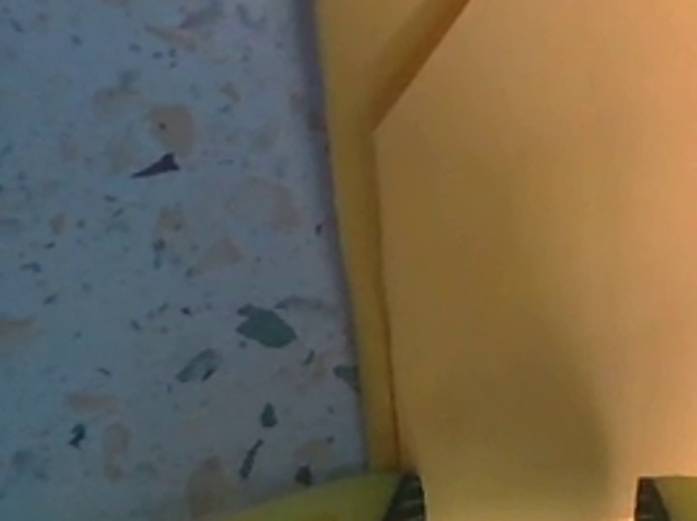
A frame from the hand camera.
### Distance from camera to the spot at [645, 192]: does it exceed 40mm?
Yes

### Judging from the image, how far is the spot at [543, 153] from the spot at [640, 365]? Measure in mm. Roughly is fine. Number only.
25

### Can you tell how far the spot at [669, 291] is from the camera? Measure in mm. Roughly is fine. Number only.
94

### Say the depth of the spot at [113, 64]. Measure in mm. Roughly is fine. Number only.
76

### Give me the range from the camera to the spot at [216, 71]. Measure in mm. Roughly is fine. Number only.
78

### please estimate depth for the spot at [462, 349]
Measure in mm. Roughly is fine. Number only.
90

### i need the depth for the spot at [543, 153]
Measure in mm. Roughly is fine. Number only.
85

